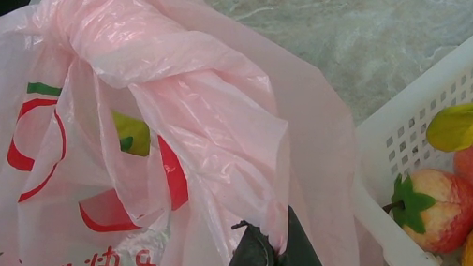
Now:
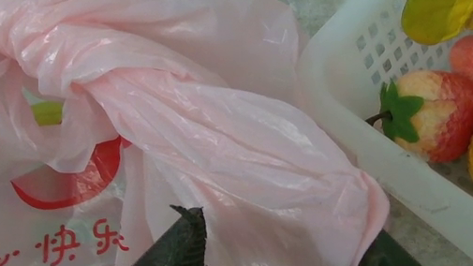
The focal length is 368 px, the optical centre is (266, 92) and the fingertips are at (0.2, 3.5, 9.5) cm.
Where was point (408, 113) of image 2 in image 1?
[419, 208]
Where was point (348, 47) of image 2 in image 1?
[379, 144]
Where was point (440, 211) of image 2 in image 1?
out of view
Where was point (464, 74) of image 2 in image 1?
[465, 176]
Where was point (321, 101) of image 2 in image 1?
[356, 192]
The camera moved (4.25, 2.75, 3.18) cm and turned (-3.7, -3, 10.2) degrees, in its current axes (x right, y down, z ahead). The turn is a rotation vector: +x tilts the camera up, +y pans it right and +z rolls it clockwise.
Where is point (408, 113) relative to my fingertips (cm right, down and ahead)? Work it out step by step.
In image 1: (419, 208)
Lens distortion: small
Corrected for the turn = (419, 208) rotated by (3.7, 3, -10.2) degrees = (456, 154)
Shift in x = 456 − 408 = 48 px
Pixels from centre = 456 − 266 = 190 px
Depth = (focal length × move right − pixels from centre × move ahead) ÷ shift = (368 × 4.25 − 190 × 3.18) ÷ 48 = (1564 − 604.2) ÷ 48 = 959.8 ÷ 48 = 20.0 cm
Right of the camera = (x − centre x) × depth ÷ focal length = (408 − 266) × 20.0 ÷ 368 = 7.7 cm
Down from the camera = (y − centre y) × depth ÷ focal length = (113 − 92) × 20.0 ÷ 368 = 1.1 cm
Offset = (right, down, depth) − fingertips = (7.7, 1.1, 20.0) − (0.2, 3.5, 9.5) = (7.5, -2.4, 10.5) cm
Would closing now pinch that exact spot? no
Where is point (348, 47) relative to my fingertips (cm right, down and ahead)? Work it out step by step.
In image 1: (379, 144)
Lens distortion: small
Corrected for the turn = (379, 144) rotated by (3.7, 3, -10.2) degrees = (405, 98)
Shift in x = 405 − 348 = 57 px
Pixels from centre = 405 − 266 = 139 px
Depth = (focal length × move right − pixels from centre × move ahead) ÷ shift = (368 × 4.25 − 139 × 3.18) ÷ 57 = (1564 − 442.02) ÷ 57 = 1121.98 ÷ 57 = 19.7 cm
Right of the camera = (x − centre x) × depth ÷ focal length = (348 − 266) × 19.7 ÷ 368 = 4.4 cm
Down from the camera = (y − centre y) × depth ÷ focal length = (47 − 92) × 19.7 ÷ 368 = -2.4 cm
Offset = (right, down, depth) − fingertips = (4.4, -2.4, 19.7) − (0.2, 3.5, 9.5) = (4.2, -5.9, 10.2) cm
Would closing now pinch that exact spot? no
